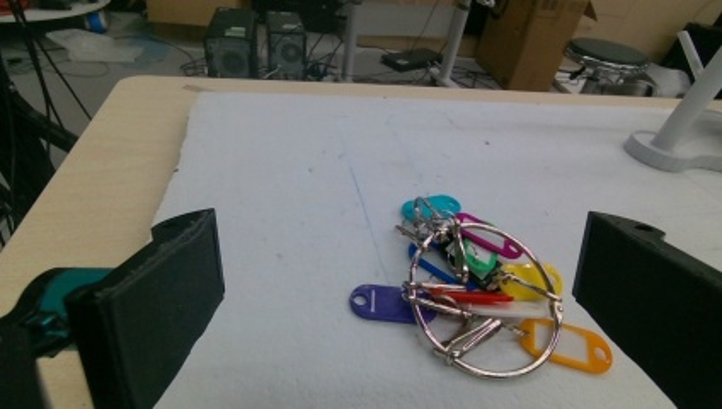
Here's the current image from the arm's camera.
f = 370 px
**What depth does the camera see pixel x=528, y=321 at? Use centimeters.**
That's 20.2 cm.

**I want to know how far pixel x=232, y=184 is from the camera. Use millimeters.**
Depth: 268 mm.

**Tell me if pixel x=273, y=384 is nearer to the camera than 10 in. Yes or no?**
yes

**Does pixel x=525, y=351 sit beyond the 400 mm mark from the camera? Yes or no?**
no

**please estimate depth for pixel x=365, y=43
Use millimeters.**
Around 2434 mm.

